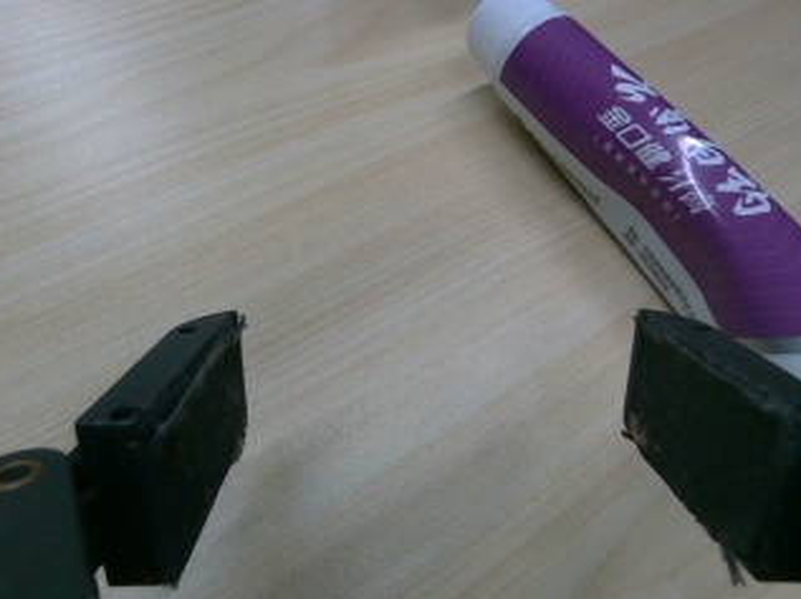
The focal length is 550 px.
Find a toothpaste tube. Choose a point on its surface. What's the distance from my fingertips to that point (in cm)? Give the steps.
Where the fingertips would meet: at (443, 334), depth ≈ 11.2 cm
Toothpaste tube: at (734, 264), depth ≈ 12.1 cm
Ahead = object depth - fingertip depth = 12.1 - 11.2 = 0.9 cm
Right of the fingertips ≈ 6.6 cm
Down from the fingertips ≈ -1.5 cm
Distance = √(ahead² + right² + down²) = √(0.9² + 6.6² + (-1.5)²) = 6.8 cm
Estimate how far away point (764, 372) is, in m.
0.070
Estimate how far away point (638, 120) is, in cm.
13.6
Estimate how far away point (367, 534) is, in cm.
10.8
